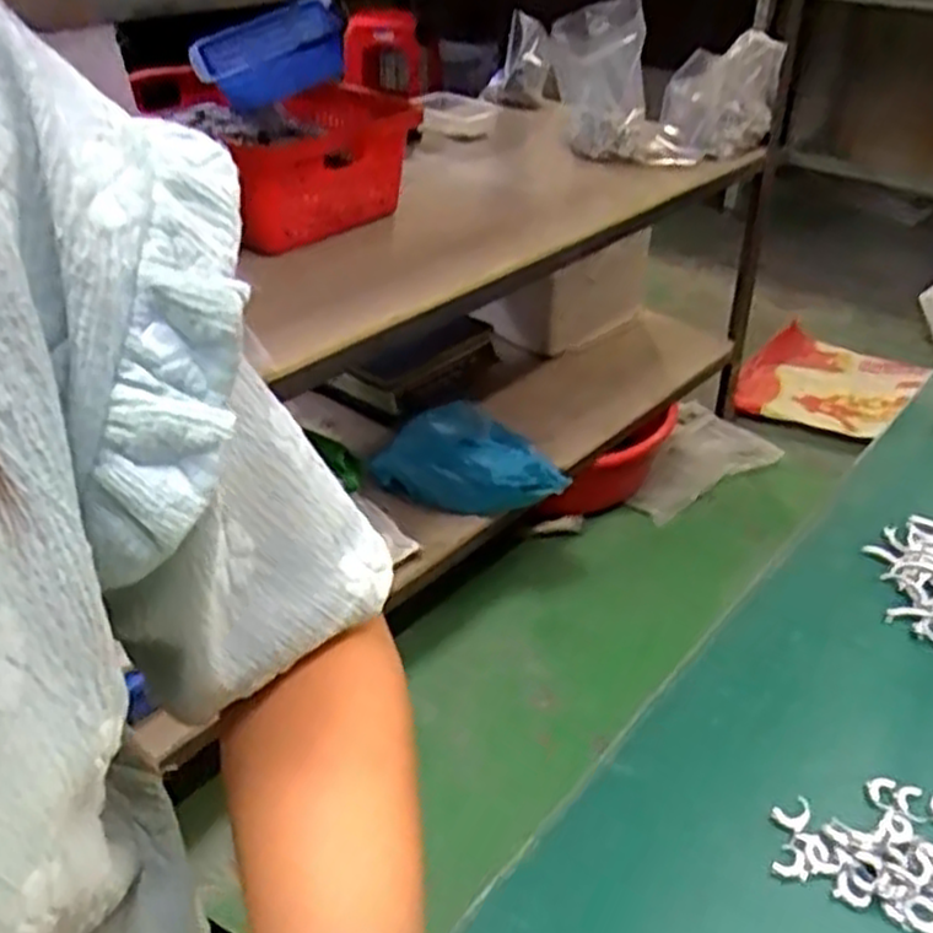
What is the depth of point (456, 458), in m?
1.315
